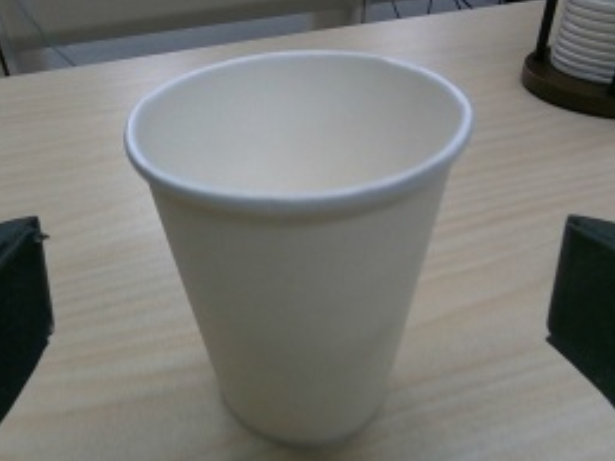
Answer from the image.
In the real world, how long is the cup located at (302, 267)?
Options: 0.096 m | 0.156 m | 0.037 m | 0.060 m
0.096 m

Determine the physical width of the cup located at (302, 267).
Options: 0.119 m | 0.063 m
0.063 m

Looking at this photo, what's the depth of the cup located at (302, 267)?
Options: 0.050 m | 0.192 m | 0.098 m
0.098 m

